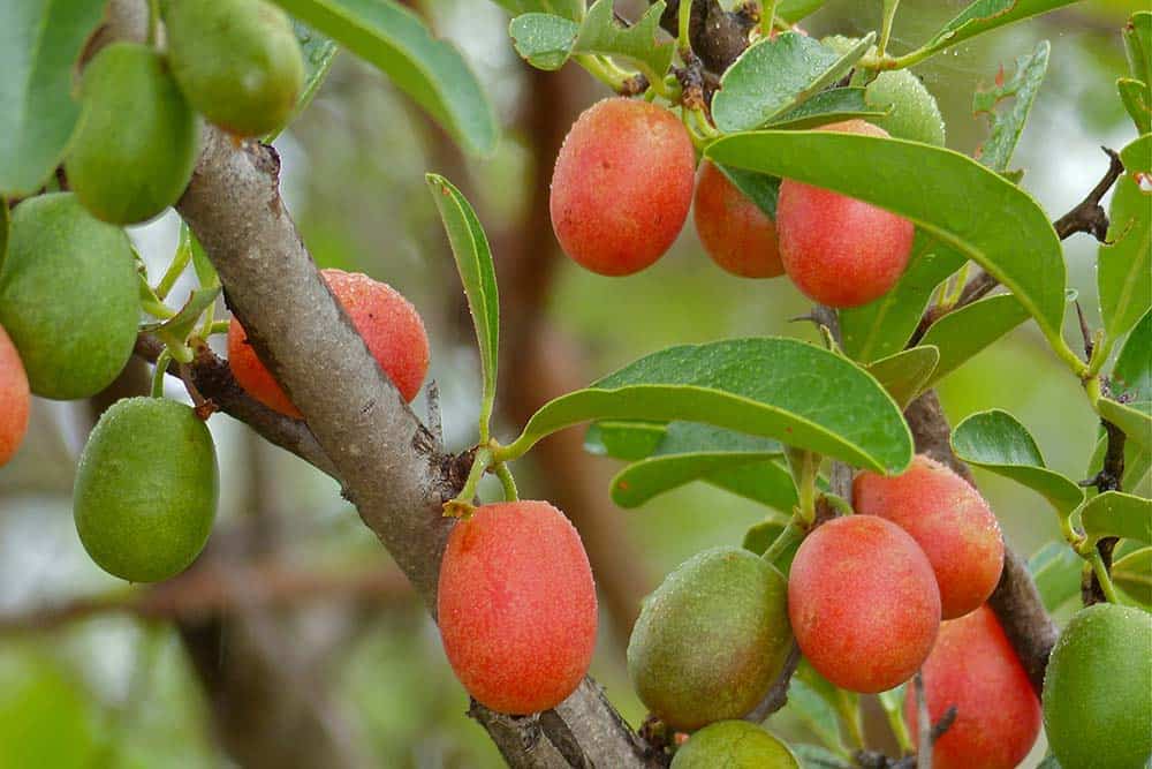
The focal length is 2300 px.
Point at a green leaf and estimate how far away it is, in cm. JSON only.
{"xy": [748, 400], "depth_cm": 25.5}
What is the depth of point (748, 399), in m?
0.256
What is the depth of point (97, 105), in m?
0.226
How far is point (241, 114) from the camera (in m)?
0.224
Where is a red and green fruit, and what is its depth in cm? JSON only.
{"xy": [517, 605], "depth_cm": 26.3}
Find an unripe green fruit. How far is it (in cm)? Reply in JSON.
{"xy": [711, 638], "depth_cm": 29.1}
